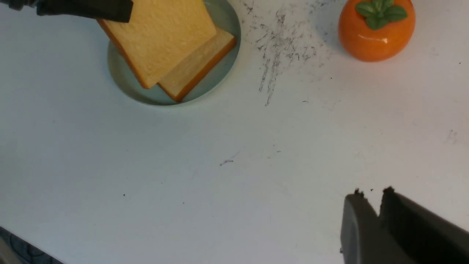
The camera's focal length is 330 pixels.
The toast at [178, 83] — real length (millimetres)? No need to be exact. Spell it out.
Answer: One hundred twelve millimetres
Need to know the nearer one: the toast at [178, 83] or the persimmon.
Answer: The persimmon
Confirm or deny: the toast at [178, 83] is wider than 50 millimetres.
Answer: Nope
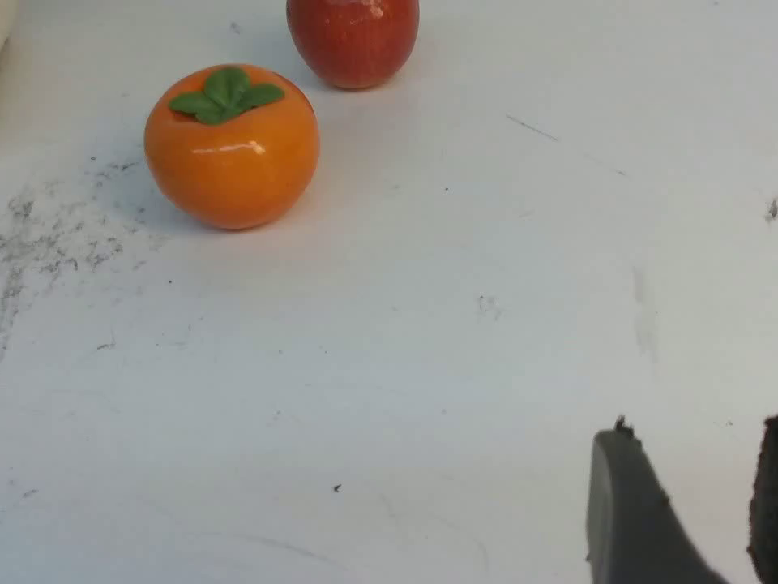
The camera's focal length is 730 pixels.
Confirm or deny: the persimmon at [231, 135] is wider than 100 millimetres.
Answer: Nope
